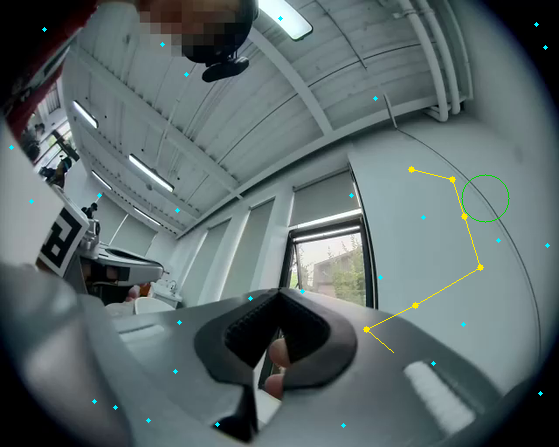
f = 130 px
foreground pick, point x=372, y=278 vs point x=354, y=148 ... Point x=372, y=278.
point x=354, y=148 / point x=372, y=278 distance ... 1.15 m.
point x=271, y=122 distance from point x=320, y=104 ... 0.57 m.
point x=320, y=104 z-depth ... 1.03 m.
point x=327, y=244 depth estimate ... 1.20 m.
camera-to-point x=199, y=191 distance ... 2.58 m.
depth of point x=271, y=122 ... 1.30 m.
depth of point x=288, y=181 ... 1.60 m.
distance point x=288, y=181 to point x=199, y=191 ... 2.09 m.
